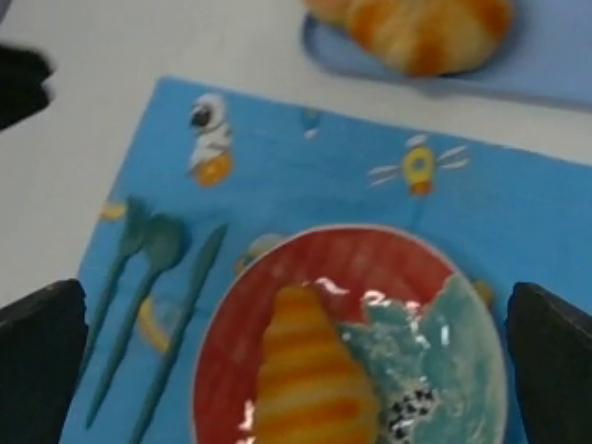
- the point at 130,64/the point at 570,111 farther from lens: the point at 130,64
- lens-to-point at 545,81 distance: 479 mm
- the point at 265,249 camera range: 543 mm
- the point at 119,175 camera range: 640 mm
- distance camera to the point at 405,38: 483 mm
